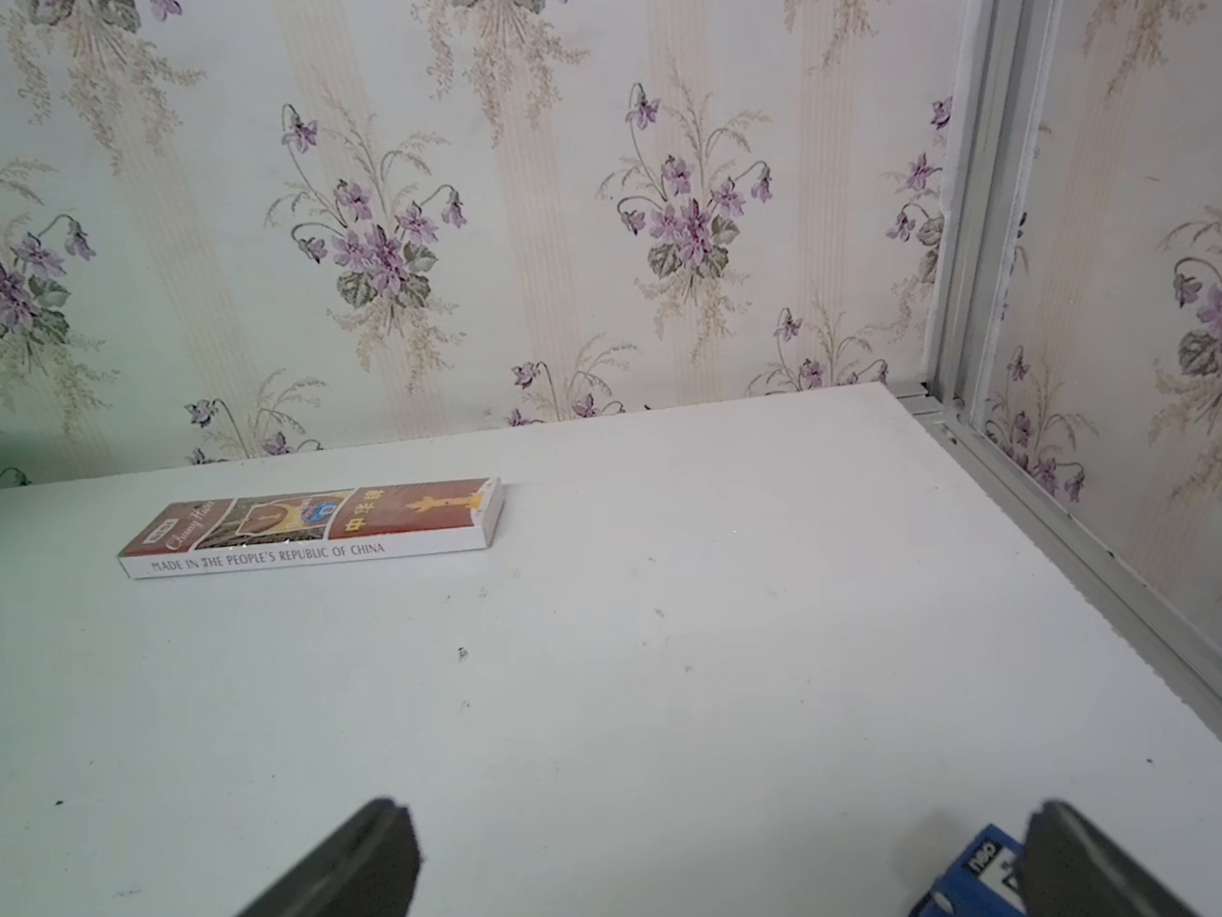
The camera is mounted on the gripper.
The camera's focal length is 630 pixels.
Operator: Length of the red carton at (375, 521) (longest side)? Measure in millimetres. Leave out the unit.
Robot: 196
